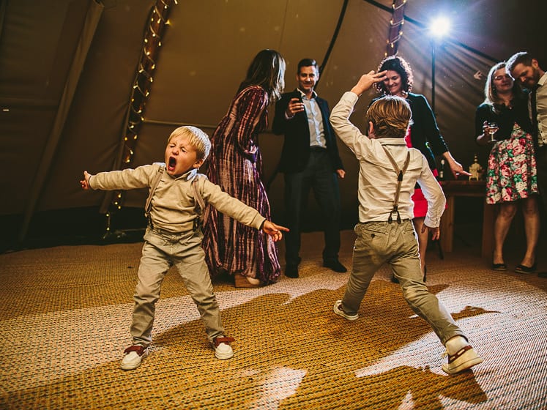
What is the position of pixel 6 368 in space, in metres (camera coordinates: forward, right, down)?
(1.21, -0.86, 0.53)

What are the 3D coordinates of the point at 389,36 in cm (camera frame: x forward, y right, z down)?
(328, 98, -142)

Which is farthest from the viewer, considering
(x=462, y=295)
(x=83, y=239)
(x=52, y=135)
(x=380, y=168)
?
(x=83, y=239)

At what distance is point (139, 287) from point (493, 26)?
389 centimetres

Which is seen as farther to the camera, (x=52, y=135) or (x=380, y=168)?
(x=52, y=135)

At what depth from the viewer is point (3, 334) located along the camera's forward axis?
146 centimetres

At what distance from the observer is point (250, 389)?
45.6 inches

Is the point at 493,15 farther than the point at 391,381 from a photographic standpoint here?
Yes

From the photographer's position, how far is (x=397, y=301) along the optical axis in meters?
2.02

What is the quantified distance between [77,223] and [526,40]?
4.51 metres

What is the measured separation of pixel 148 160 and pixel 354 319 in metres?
2.17

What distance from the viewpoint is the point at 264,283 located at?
88.1 inches

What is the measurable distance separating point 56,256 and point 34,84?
118 cm

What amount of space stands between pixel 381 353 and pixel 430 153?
1315mm

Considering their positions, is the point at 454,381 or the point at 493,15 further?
the point at 493,15

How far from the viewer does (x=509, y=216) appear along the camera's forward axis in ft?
8.95

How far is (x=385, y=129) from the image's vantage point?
156 centimetres

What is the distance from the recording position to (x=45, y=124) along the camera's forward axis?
257cm

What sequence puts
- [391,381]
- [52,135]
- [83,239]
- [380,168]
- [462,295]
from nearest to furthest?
[391,381] < [380,168] < [462,295] < [52,135] < [83,239]

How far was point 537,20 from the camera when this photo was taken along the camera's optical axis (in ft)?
12.3

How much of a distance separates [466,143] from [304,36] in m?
2.29

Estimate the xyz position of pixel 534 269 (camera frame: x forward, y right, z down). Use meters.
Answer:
(2.63, 1.73, 0.43)

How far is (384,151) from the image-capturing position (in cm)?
154
